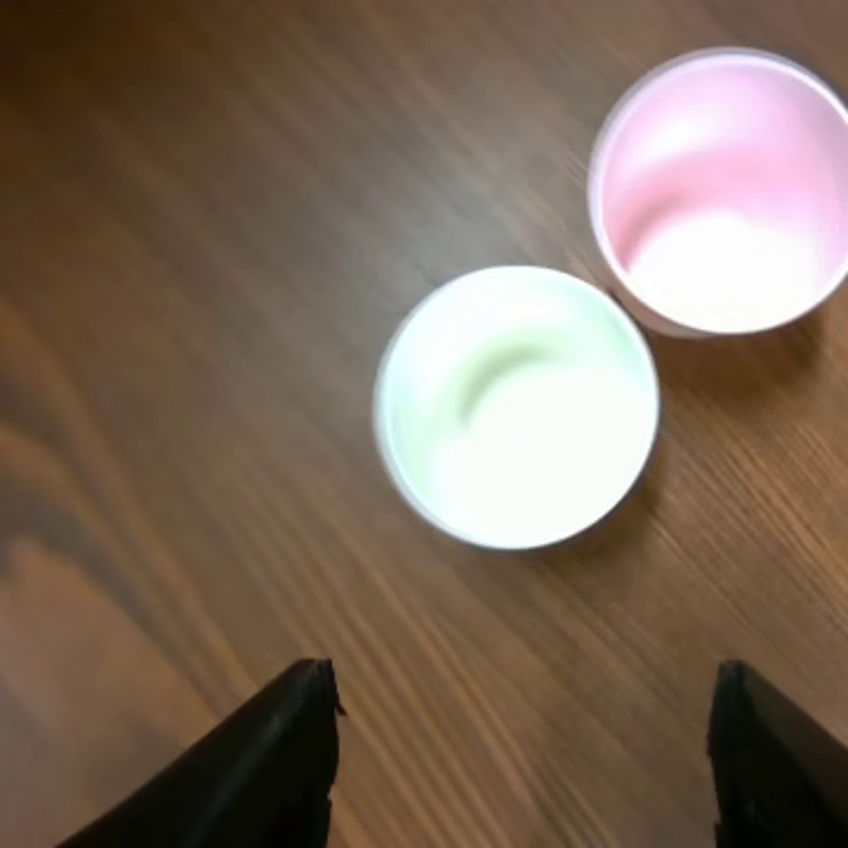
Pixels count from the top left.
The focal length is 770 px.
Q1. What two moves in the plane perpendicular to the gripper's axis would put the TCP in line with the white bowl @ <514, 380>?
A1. Left: 0.5 cm / down: 4.1 cm

